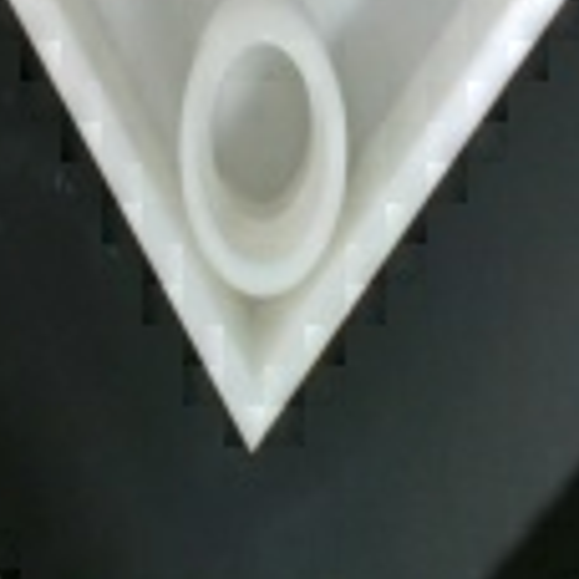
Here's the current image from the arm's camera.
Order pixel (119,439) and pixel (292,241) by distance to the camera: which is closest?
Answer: That would be pixel (292,241).
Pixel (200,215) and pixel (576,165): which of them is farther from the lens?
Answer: Pixel (576,165) is deeper.
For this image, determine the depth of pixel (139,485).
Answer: The camera is 7.7 inches from pixel (139,485).
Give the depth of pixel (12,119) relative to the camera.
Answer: About 7.1 inches.
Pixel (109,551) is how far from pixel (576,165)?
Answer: I get 4.9 inches.
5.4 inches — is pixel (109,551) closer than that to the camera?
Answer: Nope
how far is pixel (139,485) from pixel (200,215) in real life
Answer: My estimate is 2.2 inches.
